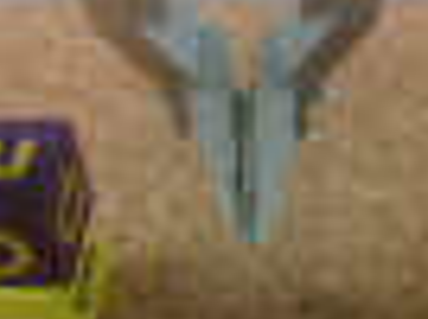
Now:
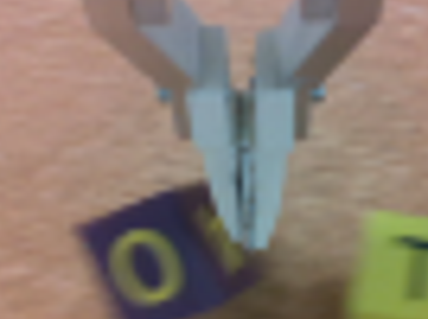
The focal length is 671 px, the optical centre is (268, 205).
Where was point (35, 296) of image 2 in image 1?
out of view
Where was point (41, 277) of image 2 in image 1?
out of view
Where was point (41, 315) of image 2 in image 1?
out of view
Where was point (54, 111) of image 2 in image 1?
out of view
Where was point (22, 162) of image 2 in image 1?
out of view
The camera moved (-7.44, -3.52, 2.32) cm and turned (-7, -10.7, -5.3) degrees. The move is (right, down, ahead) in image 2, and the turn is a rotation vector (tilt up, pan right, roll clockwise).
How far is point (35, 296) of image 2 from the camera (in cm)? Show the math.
In image 1: out of view, so can't triangulate
Estimated depth ≈ 23.3 cm
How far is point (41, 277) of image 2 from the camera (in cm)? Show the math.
In image 1: out of view, so can't triangulate
Estimated depth ≈ 23.7 cm
